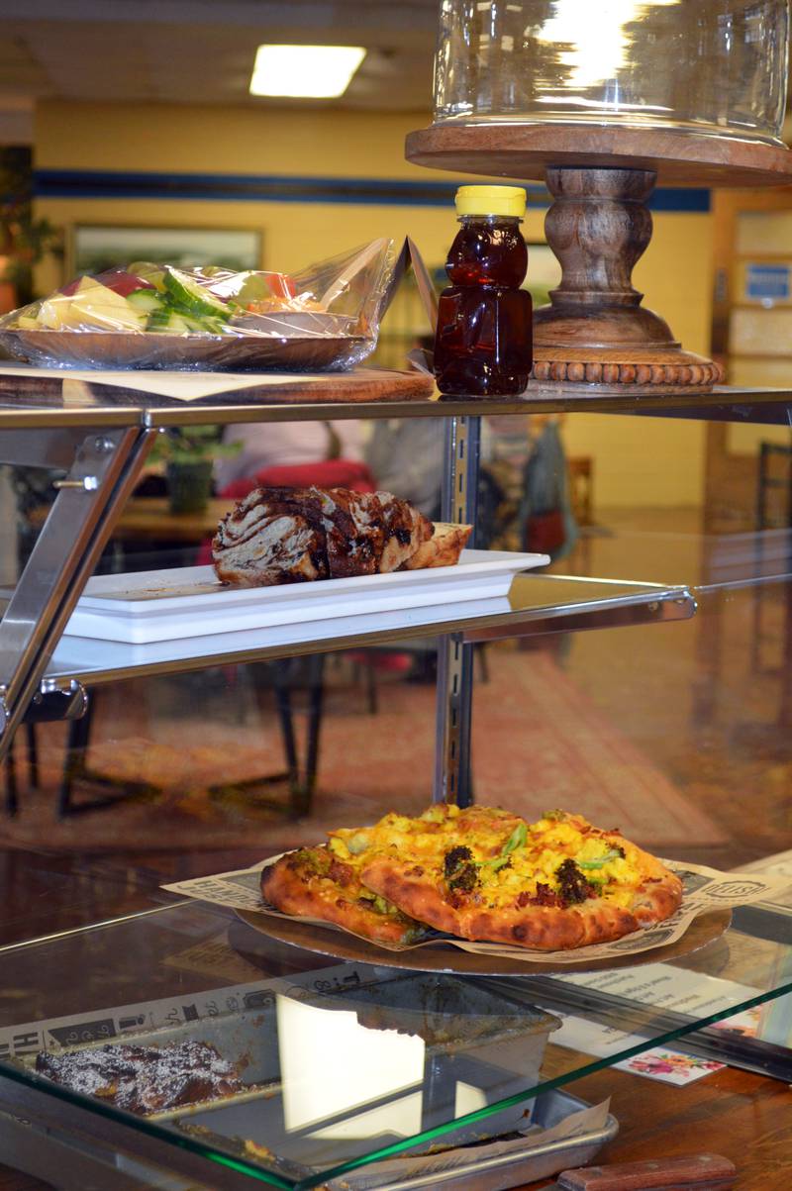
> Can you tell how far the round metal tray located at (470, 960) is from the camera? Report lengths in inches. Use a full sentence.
Seen from the camera, the round metal tray located at (470, 960) lies at a depth of 55.9 inches.
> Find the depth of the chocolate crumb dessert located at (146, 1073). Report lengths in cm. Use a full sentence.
From where the picture was taken, the chocolate crumb dessert located at (146, 1073) is about 133.6 centimetres away.
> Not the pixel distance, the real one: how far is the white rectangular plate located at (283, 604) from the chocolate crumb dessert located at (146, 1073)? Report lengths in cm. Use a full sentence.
The real-world distance between the white rectangular plate located at (283, 604) and the chocolate crumb dessert located at (146, 1073) is approximately 29.1 centimetres.
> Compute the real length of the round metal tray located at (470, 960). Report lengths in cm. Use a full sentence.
The object referred to as the round metal tray located at (470, 960) is roughly 30.3 centimetres long.
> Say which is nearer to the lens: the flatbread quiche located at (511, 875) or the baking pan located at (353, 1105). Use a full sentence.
For the flatbread quiche located at (511, 875) versus the baking pan located at (353, 1105), closer to the camera is the baking pan.
